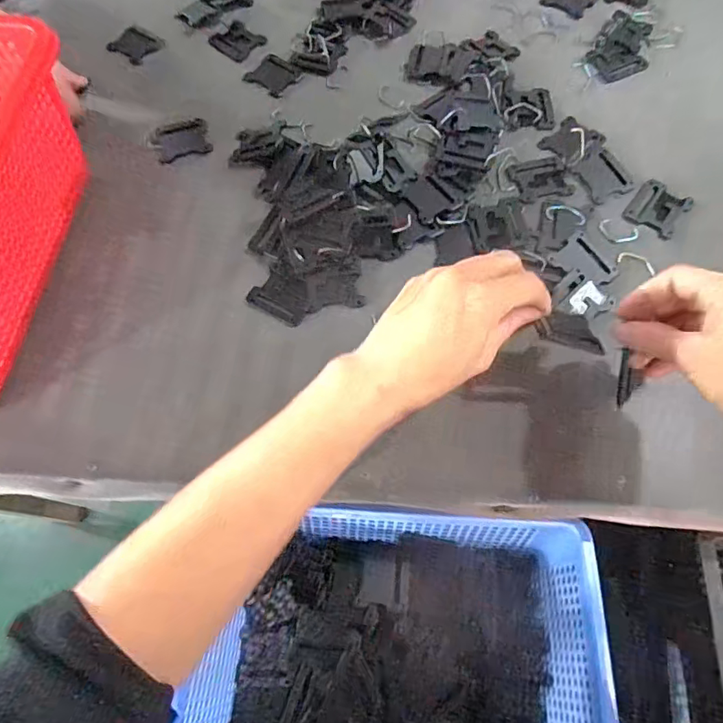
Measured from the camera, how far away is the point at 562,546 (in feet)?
1.327

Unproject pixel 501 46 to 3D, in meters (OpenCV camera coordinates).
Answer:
(0.147, -0.332, 0.530)

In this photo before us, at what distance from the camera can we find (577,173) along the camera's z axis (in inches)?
18.20

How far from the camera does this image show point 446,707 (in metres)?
0.397

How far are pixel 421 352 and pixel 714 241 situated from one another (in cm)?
32.6

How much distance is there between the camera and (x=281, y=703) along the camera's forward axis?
0.407 m

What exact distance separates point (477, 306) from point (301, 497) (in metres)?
0.138

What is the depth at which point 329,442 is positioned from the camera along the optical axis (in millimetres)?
268

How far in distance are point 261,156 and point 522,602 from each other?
467 millimetres

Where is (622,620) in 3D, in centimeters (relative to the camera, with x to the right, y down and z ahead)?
(25.4, 25.2, 49.2)

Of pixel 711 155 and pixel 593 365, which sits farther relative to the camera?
pixel 711 155

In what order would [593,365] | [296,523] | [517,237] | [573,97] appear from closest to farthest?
[296,523]
[593,365]
[517,237]
[573,97]

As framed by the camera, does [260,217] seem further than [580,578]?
Yes

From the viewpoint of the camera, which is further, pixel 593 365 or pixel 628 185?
pixel 628 185

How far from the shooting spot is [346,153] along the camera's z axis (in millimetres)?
475

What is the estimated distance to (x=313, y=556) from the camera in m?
0.438

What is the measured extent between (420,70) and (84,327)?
1.335 feet

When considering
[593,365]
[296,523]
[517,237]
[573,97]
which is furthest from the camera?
[573,97]

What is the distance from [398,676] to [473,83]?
1.801 feet

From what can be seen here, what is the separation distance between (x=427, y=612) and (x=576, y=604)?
11.8 centimetres

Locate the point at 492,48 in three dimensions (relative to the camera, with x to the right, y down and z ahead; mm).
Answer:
(136, -327, 527)

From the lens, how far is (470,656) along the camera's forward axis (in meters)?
0.410

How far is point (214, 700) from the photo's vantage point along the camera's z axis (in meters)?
0.398
